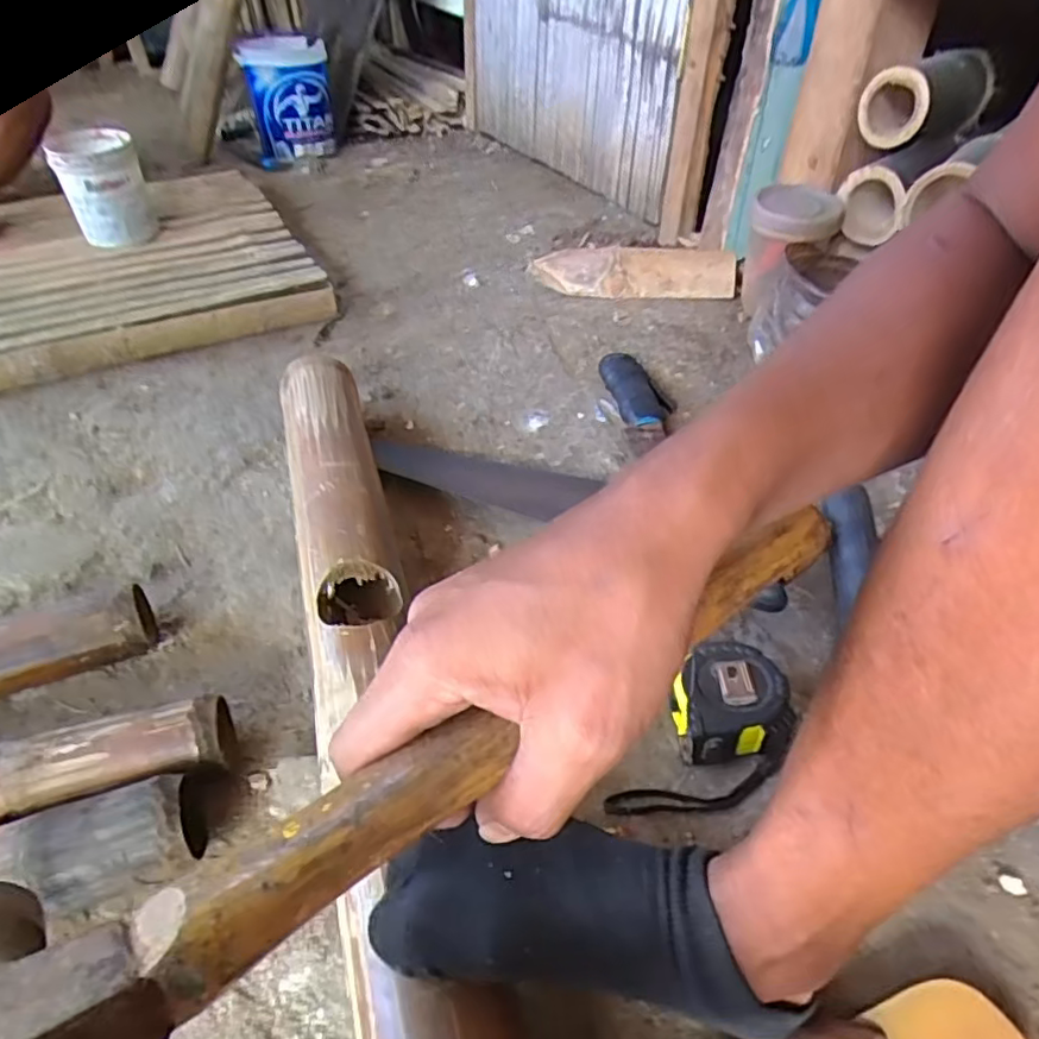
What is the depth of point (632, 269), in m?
0.953
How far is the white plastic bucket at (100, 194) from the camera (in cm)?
100.4
